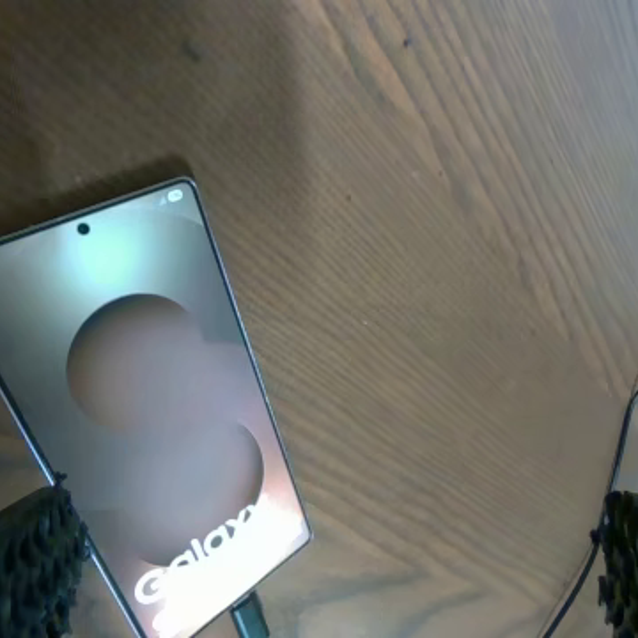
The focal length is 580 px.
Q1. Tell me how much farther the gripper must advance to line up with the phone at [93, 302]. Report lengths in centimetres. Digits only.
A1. 8.5

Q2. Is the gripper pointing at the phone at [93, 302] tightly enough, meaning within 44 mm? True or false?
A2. False

